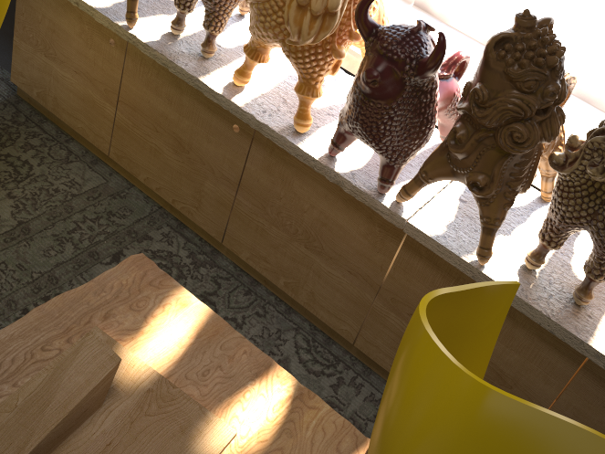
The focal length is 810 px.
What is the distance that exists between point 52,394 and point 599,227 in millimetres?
1050

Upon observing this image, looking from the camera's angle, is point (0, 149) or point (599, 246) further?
point (0, 149)

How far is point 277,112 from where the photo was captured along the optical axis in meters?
1.96

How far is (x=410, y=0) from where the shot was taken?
101 inches

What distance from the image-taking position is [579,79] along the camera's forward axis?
2.38 meters

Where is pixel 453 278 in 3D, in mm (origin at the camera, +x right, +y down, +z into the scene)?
(335, 112, 1829)

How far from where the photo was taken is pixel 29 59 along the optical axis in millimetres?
2406

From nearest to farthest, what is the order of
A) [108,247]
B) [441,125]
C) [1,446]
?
[1,446] → [441,125] → [108,247]

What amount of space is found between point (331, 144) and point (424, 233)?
297 millimetres

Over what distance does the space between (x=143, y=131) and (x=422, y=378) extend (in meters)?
1.41

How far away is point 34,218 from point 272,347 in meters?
0.74

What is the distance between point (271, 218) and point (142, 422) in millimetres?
732

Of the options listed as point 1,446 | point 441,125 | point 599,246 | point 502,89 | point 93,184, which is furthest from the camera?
point 93,184

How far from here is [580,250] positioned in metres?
1.88

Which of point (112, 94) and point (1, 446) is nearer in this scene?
point (1, 446)

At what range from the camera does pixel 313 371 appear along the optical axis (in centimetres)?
209

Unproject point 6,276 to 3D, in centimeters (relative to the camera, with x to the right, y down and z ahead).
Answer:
(-74, 12, 204)

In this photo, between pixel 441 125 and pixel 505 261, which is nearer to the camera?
pixel 505 261

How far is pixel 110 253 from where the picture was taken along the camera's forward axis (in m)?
2.19

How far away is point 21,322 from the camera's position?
1.59 m

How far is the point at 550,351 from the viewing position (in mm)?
1763

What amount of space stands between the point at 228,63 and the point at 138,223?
0.55 meters

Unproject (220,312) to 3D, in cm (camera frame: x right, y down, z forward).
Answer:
(-22, 22, 215)
